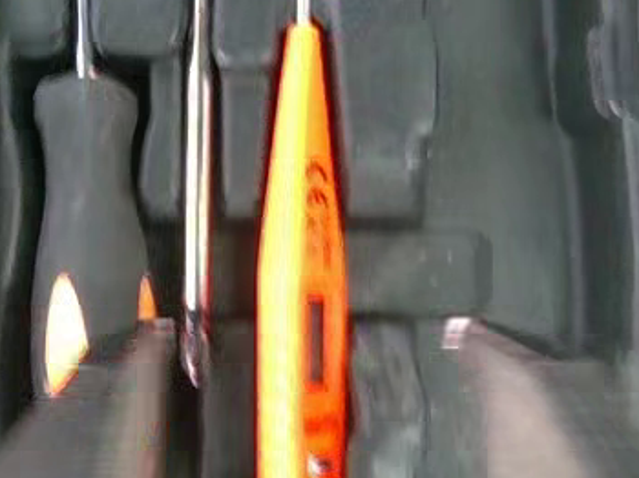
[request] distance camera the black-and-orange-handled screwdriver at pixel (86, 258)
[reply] 13 centimetres
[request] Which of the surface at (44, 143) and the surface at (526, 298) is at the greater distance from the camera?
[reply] the surface at (526, 298)
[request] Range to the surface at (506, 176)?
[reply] 16 centimetres
